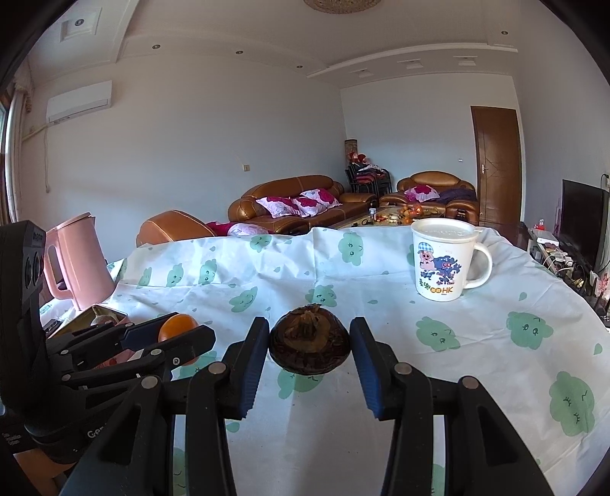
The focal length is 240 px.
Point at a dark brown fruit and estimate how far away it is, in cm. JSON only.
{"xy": [310, 345], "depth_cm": 10.8}
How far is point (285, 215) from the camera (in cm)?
253.1
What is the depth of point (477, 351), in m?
0.184
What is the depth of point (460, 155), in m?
3.087
